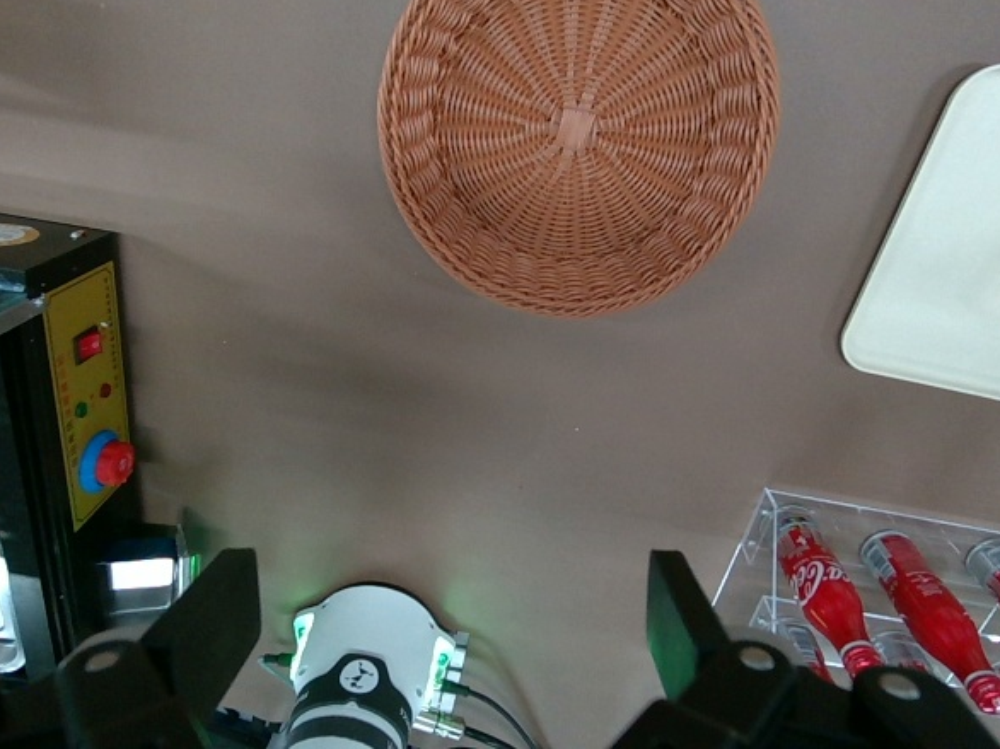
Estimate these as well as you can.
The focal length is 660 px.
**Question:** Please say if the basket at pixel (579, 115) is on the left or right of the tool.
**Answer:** right

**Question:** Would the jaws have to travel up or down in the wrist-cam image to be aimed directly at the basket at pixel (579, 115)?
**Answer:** up

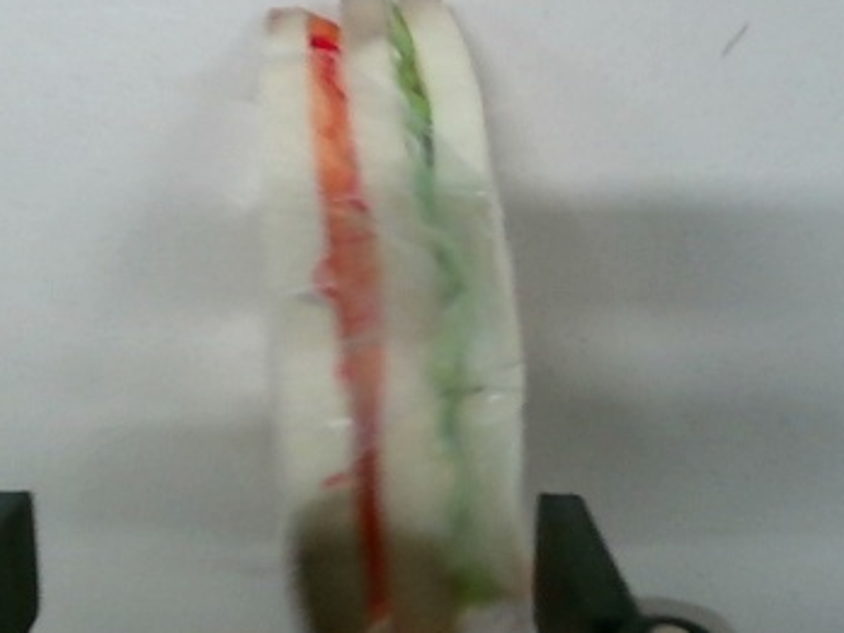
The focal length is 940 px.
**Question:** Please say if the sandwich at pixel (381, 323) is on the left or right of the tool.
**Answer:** right

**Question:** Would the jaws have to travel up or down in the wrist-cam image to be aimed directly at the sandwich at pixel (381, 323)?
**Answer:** up

